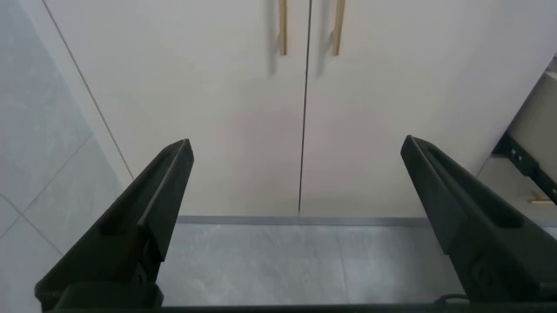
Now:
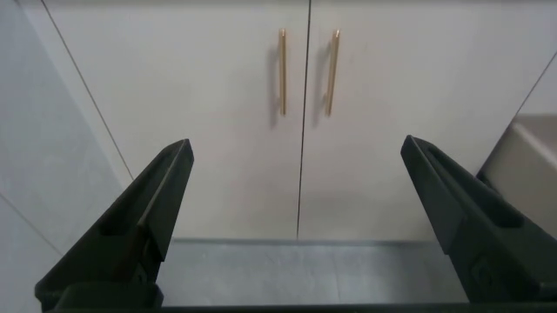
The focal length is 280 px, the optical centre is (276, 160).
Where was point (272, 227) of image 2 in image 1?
[272, 202]
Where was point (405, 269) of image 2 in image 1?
[416, 251]
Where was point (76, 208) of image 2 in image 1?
[48, 168]
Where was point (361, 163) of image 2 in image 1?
[371, 122]
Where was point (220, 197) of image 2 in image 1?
[214, 166]
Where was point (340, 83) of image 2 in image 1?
[349, 18]
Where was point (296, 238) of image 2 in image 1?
[297, 214]
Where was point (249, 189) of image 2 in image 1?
[246, 156]
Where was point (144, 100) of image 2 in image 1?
[125, 43]
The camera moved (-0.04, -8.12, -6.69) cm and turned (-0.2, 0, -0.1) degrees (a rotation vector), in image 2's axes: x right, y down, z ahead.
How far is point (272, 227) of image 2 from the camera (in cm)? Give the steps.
Same point in image 1: (272, 202)
Lens distortion: small
Corrected for the turn = (272, 202) rotated by (0.2, 0, 0.1) degrees = (272, 201)
Shift in y = 201 - 227 = -26 px
Pixels from centre = 201 - 160 = 41 px
Depth = (focal length * move down - pixels from centre * move ahead) / shift = (280 * (-8.12) - 41 * (-6.69)) / (-26) = (-2273.6 - (-274.29)) / (-26) = -1999.31 / (-26) = 76.9 cm
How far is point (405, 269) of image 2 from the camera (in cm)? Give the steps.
Same point in image 1: (416, 251)
Lens distortion: small
Corrected for the turn = (416, 251) rotated by (0.2, 0, 0.1) degrees = (416, 250)
Shift in y = 250 - 269 = -19 px
Pixels from centre = 250 - 160 = 90 px
Depth = (focal length * move down - pixels from centre * move ahead) / shift = (280 * (-8.12) - 90 * (-6.69)) / (-19) = (-2273.6 - (-602.1)) / (-19) = -1671.5 / (-19) = 88.0 cm
